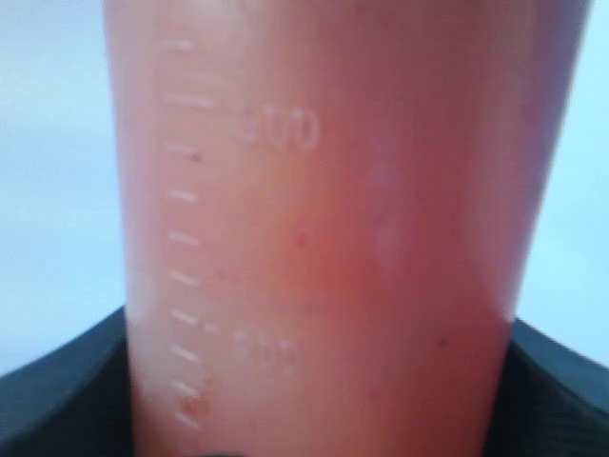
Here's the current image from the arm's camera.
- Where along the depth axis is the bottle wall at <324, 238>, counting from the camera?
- 6.4 centimetres
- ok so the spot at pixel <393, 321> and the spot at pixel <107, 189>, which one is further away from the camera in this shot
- The spot at pixel <107, 189>
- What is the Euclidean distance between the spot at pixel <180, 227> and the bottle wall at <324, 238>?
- 2.3 centimetres
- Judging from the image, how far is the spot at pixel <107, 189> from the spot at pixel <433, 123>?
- 39.0 centimetres
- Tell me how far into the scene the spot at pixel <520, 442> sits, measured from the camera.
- 8.3 centimetres
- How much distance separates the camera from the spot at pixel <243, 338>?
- 7.0 centimetres
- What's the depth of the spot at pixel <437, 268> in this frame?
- 6.8 centimetres
